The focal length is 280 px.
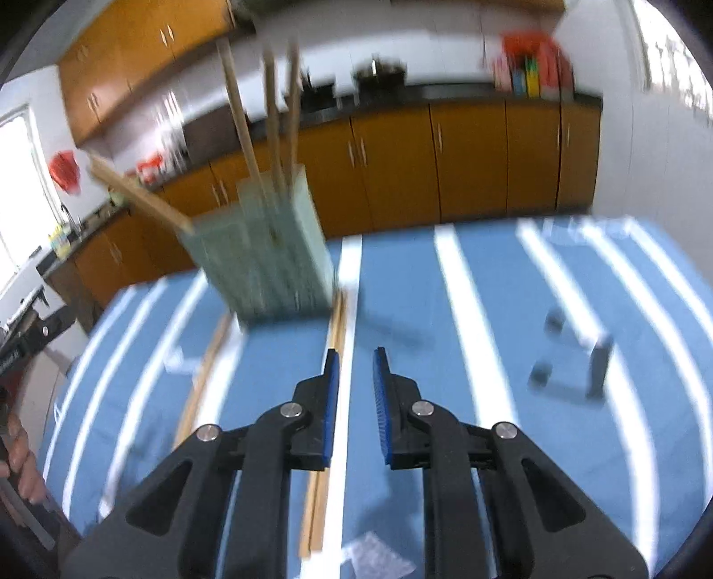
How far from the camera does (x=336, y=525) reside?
14.0 cm

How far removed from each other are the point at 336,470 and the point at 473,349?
15.7 cm

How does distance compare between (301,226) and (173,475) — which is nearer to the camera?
(173,475)

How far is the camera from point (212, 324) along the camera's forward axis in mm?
334

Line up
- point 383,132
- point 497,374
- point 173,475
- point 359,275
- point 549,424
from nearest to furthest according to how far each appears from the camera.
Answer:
1. point 173,475
2. point 549,424
3. point 497,374
4. point 359,275
5. point 383,132

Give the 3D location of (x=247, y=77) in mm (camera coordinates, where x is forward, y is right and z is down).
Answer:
(1298, -715, -1414)

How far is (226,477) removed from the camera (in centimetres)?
5.7

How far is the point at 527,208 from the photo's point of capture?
1354mm

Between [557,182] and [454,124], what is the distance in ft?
2.51

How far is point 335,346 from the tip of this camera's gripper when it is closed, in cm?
13.9

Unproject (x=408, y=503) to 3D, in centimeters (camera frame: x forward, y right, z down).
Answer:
(14.5, 3.7, 14.8)

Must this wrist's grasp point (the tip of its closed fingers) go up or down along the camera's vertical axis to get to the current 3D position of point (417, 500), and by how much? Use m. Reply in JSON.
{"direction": "down", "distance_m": 0.109}

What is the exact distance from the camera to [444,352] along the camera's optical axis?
0.775 feet

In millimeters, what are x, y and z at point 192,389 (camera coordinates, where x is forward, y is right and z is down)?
(255, -183, 112)

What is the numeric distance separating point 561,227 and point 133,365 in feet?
2.29

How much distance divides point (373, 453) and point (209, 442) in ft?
0.51

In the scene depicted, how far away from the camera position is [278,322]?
30.5 centimetres

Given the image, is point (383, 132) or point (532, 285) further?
point (383, 132)

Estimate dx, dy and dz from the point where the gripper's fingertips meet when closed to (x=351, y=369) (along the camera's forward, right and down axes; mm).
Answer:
(115, -4, 35)

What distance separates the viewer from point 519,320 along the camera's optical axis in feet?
0.79

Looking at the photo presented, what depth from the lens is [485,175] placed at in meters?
1.25

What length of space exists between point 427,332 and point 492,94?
144.3 centimetres

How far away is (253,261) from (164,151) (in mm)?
2163

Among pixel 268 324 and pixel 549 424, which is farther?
pixel 268 324

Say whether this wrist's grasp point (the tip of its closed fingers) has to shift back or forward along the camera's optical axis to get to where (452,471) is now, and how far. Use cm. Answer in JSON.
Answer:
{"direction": "back", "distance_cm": 7.7}

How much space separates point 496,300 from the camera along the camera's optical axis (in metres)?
0.27

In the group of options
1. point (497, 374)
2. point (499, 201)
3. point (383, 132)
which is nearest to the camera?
point (497, 374)
